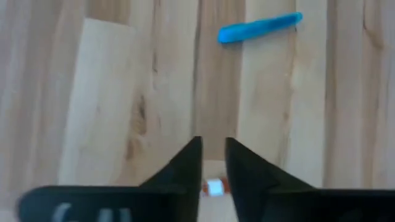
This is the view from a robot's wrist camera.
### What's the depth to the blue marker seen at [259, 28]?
17.2 centimeters

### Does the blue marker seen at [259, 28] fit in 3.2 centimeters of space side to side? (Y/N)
Y

